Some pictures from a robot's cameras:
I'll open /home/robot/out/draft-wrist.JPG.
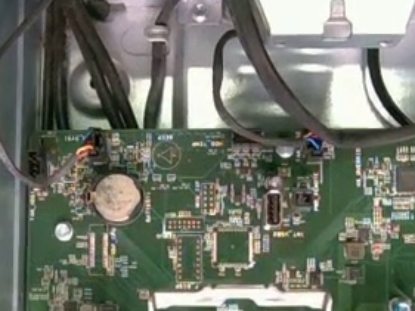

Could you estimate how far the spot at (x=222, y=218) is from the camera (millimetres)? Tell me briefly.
Approximately 247 mm.
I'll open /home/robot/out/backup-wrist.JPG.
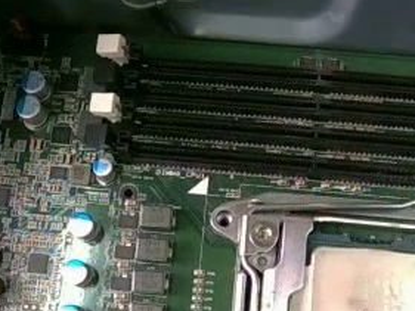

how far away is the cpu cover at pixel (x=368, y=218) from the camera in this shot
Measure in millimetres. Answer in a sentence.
It's about 184 mm away.
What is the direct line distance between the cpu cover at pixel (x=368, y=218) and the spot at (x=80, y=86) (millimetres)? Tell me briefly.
Roughly 106 mm in a straight line.
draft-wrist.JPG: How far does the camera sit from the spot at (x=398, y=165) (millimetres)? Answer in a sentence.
The spot at (x=398, y=165) sits about 248 mm away.
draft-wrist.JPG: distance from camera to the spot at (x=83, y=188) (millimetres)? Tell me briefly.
Roughly 252 mm from the viewpoint.
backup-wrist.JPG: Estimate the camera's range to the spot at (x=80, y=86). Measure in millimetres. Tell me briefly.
Close to 205 mm.
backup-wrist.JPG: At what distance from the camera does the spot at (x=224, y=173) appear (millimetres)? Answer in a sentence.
The spot at (x=224, y=173) sits about 194 mm away.
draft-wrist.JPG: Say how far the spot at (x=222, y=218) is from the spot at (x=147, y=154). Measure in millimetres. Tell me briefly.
approx 43 mm
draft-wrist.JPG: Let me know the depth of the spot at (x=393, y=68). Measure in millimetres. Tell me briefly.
268 mm, roughly.
